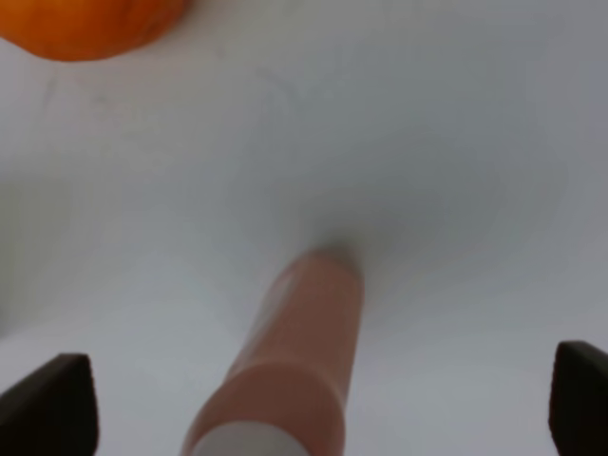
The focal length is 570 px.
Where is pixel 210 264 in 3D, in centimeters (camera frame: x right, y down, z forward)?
(-3.6, 1.3, 22.1)

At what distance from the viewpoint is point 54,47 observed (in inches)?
6.14

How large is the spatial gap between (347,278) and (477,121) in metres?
0.072

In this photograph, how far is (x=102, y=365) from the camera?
9.18 inches

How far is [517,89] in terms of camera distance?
199 mm

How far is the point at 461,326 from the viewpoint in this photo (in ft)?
0.701

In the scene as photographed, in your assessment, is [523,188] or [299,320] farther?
[523,188]

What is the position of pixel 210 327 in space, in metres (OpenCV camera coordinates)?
(-0.036, 0.038, 0.225)

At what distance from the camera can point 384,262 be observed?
0.698 ft

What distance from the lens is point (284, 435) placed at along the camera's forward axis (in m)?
0.119

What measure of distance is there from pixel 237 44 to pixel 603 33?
125mm

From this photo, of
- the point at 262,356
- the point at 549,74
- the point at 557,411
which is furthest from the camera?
the point at 549,74

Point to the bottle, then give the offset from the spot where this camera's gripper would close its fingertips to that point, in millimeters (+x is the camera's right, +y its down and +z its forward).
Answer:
(295, 352), offset (-6, 1, 29)

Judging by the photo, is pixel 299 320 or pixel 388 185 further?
pixel 388 185

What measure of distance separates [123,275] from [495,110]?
0.152m

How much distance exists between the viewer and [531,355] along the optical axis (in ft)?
0.696

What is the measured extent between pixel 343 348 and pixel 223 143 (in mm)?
91

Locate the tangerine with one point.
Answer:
[85,23]

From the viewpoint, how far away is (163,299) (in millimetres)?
226
